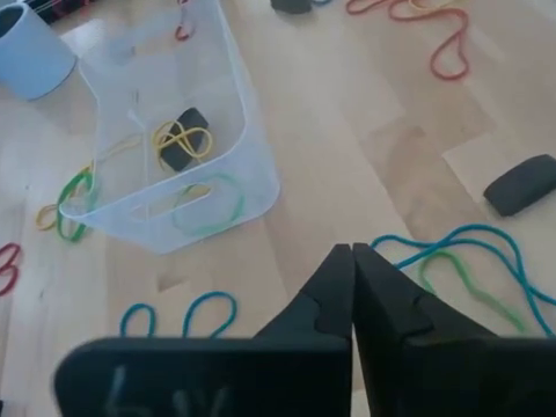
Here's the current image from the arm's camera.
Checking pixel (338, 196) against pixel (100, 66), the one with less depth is pixel (338, 196).
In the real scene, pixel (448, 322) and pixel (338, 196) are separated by 22.1 cm, point to point.
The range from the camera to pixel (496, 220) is 22.8 cm.
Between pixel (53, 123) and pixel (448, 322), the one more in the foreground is pixel (448, 322).
